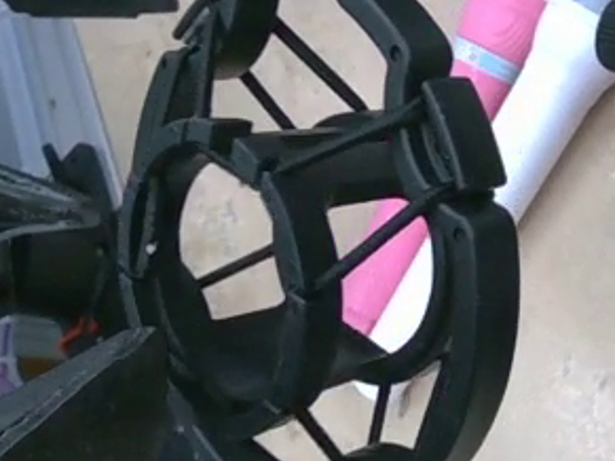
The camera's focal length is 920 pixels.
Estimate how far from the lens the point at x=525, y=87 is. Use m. Its depth is about 0.398 m.
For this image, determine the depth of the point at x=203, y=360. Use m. 0.163 m or so.
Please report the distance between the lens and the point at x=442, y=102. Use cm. The point at x=442, y=102 sits about 12.4 cm away.
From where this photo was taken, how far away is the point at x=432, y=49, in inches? 5.0 in or so.
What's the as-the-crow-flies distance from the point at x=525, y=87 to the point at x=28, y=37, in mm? I'd say 502 mm.
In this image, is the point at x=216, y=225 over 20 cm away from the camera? Yep.
